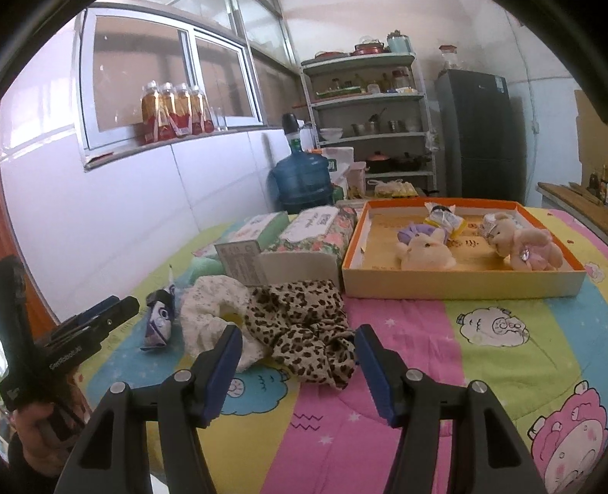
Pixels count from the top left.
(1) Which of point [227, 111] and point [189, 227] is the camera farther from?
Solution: point [227, 111]
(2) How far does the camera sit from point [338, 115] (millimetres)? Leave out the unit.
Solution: 2011
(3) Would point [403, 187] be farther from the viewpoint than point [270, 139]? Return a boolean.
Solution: True
